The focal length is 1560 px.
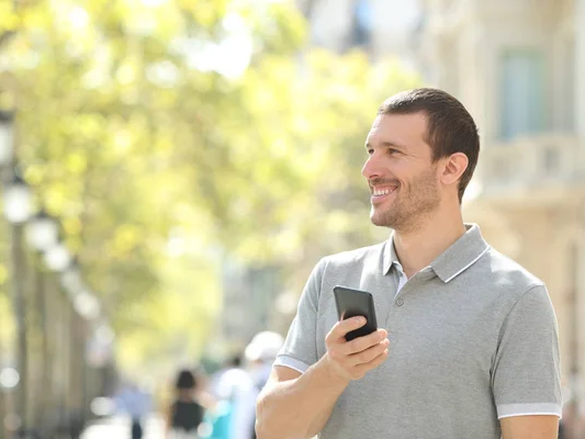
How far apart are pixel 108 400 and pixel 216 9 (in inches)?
1837

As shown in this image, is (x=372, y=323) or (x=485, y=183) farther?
(x=485, y=183)

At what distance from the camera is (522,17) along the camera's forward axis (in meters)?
29.9

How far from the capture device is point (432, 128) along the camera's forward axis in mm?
4090

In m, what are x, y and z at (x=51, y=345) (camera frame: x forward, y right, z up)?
(39.97, -6.19, -3.22)

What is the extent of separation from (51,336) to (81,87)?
1845 centimetres

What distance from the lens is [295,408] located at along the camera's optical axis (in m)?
3.99

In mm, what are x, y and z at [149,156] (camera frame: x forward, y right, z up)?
(32657, -2991, 1323)

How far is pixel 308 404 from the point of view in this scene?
13.0ft

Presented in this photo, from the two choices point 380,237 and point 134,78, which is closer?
point 134,78

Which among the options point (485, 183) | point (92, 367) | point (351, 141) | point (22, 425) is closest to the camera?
point (22, 425)

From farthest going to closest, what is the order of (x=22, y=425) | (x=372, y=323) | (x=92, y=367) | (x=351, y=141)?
(x=92, y=367) > (x=351, y=141) > (x=22, y=425) > (x=372, y=323)

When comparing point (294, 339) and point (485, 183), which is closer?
point (294, 339)

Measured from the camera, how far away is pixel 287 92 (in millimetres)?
31422

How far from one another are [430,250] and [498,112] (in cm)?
2618

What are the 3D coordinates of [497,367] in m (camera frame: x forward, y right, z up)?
(3.95, 0.52, -0.37)

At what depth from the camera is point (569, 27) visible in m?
29.2

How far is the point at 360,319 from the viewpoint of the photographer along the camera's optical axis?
3684 mm

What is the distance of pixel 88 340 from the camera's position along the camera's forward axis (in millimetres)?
55378

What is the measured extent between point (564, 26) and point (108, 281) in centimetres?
2856

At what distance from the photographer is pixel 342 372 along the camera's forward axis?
3769 millimetres

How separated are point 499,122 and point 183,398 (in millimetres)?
12006

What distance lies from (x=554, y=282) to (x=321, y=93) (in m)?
13.3
